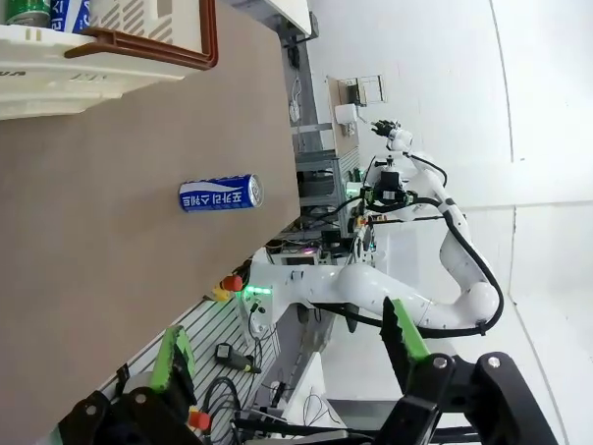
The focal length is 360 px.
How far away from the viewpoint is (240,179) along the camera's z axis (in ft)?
1.765

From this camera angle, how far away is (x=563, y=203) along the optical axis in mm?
3288

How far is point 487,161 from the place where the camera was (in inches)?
142.11

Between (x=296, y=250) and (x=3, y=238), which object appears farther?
(x=296, y=250)

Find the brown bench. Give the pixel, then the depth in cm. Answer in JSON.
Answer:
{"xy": [102, 278], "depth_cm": 40.1}

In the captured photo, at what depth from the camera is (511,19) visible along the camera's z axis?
302.5 centimetres

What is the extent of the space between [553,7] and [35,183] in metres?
4.688

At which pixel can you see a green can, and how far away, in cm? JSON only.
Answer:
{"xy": [27, 2], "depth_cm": 22.7}

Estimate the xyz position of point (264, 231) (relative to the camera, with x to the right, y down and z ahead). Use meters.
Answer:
(-0.079, 0.022, 0.885)

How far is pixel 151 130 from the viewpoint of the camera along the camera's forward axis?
0.500 meters

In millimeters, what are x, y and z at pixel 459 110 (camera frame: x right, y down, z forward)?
(1843, -1265, 3600)

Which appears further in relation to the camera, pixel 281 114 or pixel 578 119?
pixel 578 119

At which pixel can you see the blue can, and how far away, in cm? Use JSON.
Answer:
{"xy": [220, 193], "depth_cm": 54.1}

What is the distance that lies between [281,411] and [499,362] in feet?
3.661

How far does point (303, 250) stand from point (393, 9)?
299.6 cm

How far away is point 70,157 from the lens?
356 millimetres

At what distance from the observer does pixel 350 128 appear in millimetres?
2885

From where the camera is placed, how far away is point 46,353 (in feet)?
0.998

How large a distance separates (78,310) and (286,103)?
34.63 inches

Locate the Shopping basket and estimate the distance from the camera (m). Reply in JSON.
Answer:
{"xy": [73, 65], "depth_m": 0.186}

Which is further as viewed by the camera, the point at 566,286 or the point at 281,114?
the point at 566,286
